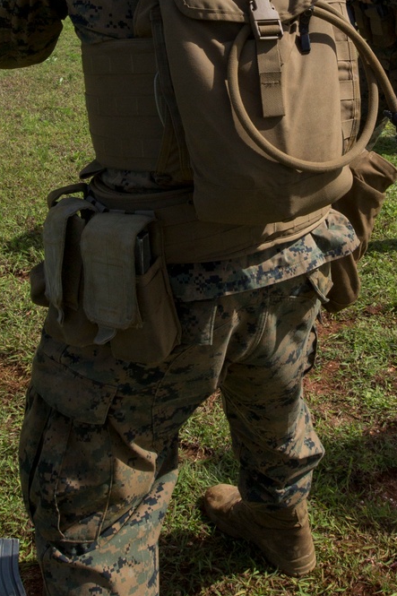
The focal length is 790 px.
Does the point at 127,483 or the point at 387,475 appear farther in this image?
the point at 387,475

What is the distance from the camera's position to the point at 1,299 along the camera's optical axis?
407cm

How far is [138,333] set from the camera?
1465 millimetres

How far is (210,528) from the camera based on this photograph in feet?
8.72

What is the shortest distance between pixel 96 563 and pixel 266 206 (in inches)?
30.7

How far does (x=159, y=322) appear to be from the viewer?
4.79 ft

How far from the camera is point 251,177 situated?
1.33 metres

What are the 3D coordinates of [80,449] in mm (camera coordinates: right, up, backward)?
(-226, -291, -1545)

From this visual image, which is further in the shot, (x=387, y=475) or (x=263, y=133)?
(x=387, y=475)

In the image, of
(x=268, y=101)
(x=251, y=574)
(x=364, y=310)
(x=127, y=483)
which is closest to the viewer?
(x=268, y=101)

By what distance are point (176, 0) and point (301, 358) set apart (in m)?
0.89

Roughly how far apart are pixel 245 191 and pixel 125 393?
1.53 ft

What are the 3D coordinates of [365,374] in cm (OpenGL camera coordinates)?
(73, -33, -342)

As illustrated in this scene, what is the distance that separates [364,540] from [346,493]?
23 centimetres

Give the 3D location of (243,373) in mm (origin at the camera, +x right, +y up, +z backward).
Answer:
(104, -172, -1808)

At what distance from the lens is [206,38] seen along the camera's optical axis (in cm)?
129

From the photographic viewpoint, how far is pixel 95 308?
146 cm

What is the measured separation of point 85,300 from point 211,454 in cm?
163

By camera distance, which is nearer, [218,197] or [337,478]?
[218,197]

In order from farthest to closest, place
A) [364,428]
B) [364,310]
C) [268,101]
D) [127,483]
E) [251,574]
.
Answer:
[364,310], [364,428], [251,574], [127,483], [268,101]

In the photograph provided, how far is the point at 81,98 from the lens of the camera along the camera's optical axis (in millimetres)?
8109

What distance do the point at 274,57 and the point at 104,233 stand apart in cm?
44

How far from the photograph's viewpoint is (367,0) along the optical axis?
434 centimetres
